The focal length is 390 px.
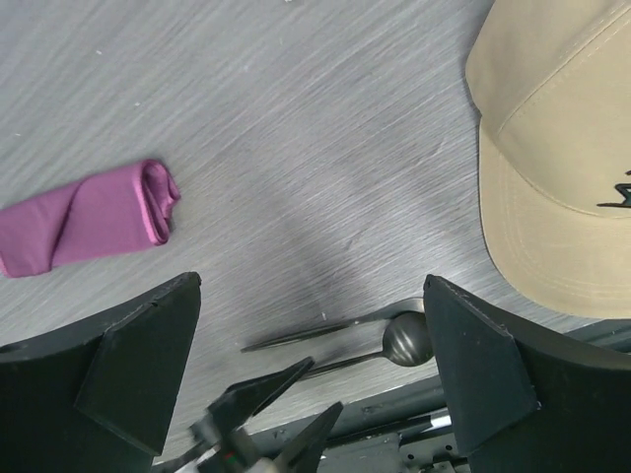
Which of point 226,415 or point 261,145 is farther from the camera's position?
point 261,145

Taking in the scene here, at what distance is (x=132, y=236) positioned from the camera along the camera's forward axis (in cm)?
39.5

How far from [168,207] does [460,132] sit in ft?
0.933

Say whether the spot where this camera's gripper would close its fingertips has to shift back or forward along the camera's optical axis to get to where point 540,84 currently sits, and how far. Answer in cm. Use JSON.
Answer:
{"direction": "forward", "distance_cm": 5.5}

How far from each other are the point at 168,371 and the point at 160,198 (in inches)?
11.99

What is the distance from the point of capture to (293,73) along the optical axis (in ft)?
1.086

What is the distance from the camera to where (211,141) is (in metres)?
0.370

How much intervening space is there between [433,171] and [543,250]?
0.102m

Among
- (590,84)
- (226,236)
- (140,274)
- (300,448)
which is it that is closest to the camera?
(590,84)

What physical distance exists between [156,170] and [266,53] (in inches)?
6.23

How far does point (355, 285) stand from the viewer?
1.191 feet

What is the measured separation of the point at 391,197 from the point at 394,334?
0.407 feet

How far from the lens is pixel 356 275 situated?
36.0cm

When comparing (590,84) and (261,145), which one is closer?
(590,84)

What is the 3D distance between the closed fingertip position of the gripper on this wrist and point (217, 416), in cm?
14.8

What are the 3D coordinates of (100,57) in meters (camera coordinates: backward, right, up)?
(-0.383, -0.217, 0.179)

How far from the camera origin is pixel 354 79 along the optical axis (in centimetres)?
31.8

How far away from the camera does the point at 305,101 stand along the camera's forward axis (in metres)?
0.334

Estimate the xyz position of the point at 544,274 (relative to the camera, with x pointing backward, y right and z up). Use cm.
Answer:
(-29.1, 17.3, -2.9)

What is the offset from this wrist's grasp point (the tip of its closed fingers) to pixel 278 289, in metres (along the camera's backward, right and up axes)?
(-0.239, -0.036, -0.035)

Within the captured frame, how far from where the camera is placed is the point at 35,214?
430 millimetres

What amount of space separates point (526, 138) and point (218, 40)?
268 mm

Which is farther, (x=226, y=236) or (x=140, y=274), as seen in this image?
(x=140, y=274)

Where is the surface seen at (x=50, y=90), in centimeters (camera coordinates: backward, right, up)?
(-41.1, -28.6, 15.7)

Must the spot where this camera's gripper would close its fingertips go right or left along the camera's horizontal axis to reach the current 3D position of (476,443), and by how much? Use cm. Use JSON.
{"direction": "right", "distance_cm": 4.4}

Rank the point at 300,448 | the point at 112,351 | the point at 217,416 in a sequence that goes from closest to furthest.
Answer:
the point at 112,351
the point at 217,416
the point at 300,448

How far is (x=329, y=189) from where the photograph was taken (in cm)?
34.7
